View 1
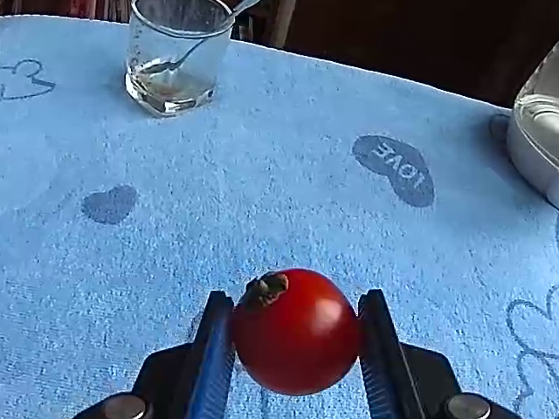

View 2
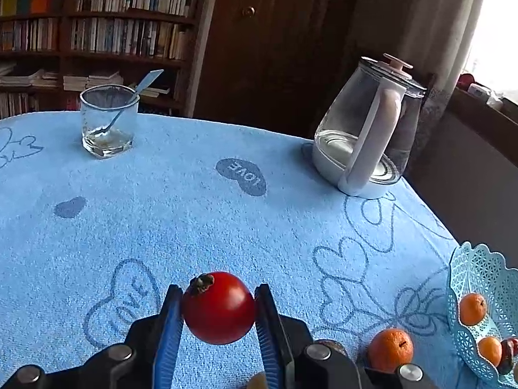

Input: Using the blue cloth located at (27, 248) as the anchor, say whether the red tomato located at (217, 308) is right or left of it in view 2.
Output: right
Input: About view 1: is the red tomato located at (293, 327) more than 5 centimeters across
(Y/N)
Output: N
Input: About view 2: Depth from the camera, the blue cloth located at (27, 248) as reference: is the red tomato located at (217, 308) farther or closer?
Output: closer
